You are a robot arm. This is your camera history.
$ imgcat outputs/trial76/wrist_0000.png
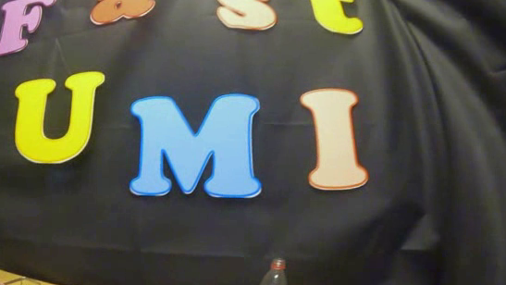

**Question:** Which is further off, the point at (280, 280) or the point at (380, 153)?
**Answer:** the point at (380, 153)

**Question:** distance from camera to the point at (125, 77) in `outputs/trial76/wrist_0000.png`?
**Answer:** approximately 78.7 centimeters

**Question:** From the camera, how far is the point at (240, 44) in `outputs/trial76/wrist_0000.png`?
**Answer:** approximately 82.9 centimeters

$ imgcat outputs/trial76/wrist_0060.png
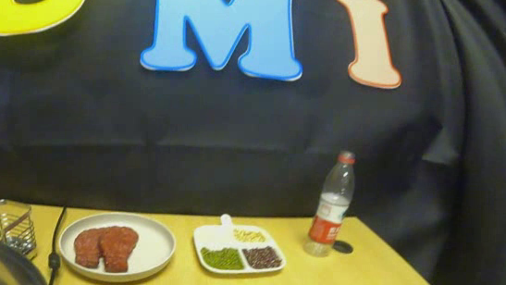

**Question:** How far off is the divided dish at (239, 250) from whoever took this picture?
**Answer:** approximately 50.1 centimeters

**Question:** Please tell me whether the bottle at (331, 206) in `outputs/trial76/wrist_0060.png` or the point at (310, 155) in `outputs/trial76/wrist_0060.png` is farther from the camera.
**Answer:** the point at (310, 155) in `outputs/trial76/wrist_0060.png`

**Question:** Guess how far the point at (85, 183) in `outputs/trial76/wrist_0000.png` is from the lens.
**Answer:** approximately 71.7 centimeters

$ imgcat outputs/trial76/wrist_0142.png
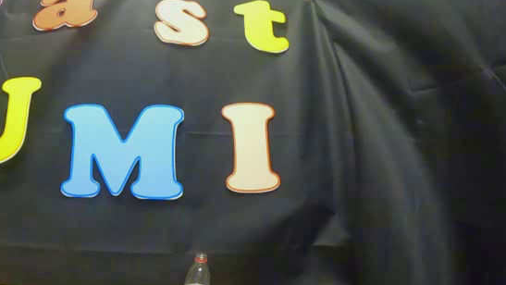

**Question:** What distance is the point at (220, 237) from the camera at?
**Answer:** approximately 80.3 centimeters

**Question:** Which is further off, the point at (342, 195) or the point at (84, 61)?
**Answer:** the point at (342, 195)

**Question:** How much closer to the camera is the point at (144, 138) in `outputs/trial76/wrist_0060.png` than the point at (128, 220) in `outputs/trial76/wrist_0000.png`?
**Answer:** 13.9 centimeters

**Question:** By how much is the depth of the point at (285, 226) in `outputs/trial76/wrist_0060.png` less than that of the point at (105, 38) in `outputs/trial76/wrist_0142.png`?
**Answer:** 14.0 centimeters

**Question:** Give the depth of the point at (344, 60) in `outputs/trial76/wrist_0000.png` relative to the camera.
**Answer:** approximately 84.3 centimeters

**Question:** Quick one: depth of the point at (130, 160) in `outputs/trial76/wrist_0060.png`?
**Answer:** approximately 57.2 centimeters

